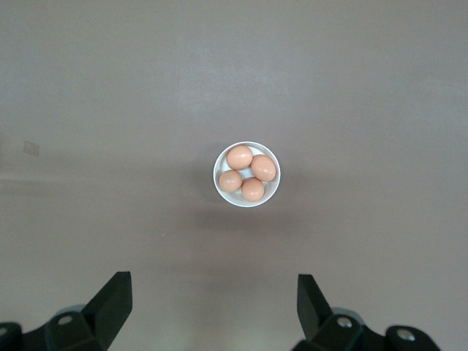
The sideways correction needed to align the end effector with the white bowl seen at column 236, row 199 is 1.5 centimeters to the right.
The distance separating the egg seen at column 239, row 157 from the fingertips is 34.8 centimeters.
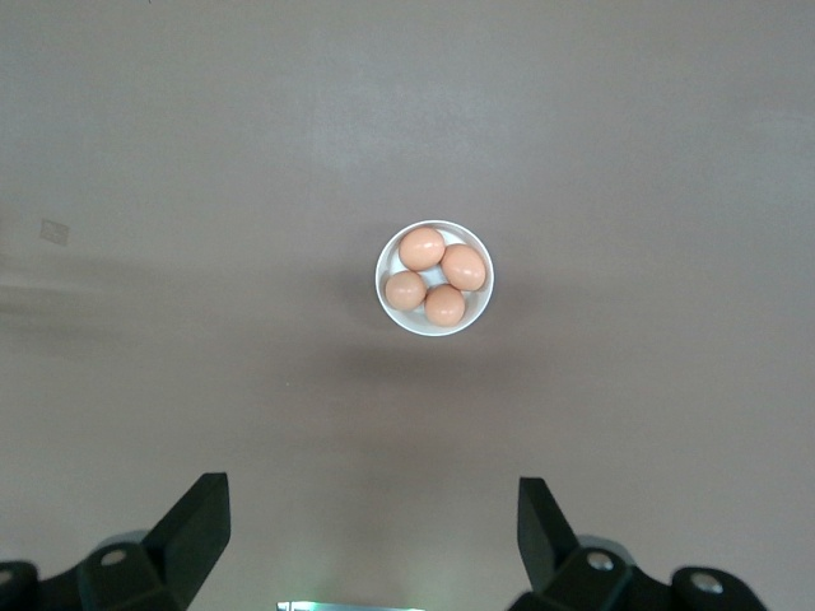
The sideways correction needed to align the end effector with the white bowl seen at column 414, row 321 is 1.8 centimeters to the right.
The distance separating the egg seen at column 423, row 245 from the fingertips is 34.9 centimeters.
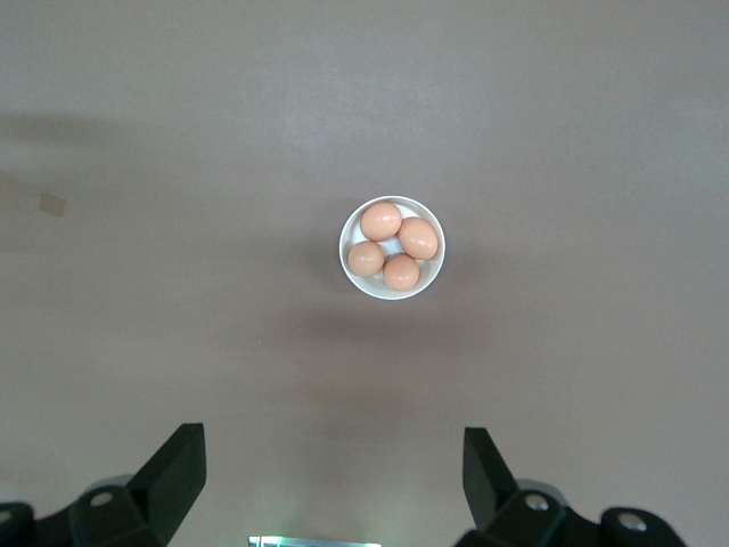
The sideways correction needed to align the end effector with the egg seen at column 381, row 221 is 2.9 centimeters to the right.
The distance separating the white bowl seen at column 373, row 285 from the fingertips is 35.4 centimeters.
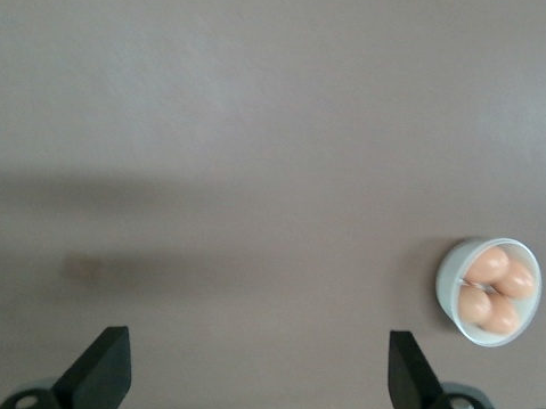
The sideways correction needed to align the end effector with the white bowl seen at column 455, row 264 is 19.0 centimeters to the right.
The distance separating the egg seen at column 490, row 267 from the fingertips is 37.9 centimeters.
